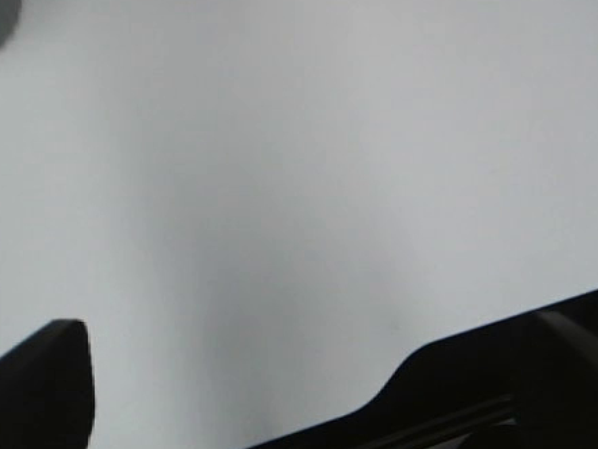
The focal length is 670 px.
Q: What's the front-to-back distance from the point at 429,77 to the point at 407,446, relative to the camera, in cm? Tell me briefly.
A: My estimate is 63.4 centimetres.
Q: Looking at this photo, what's the depth of the point at 521,162, in cm? Tell me briefly.
A: Maybe 44.3 centimetres.
Q: Please verify whether the lens is less than 90 centimetres from the point at 556,306. True or false?
A: True
Q: Range to the point at 12,322, in cm? Tell me briefly.
A: Looks like 39.8 centimetres.
Q: Looking at this photo, would you say the point at 544,353 is nearer to the camera than the point at 347,48? True or false?
A: True
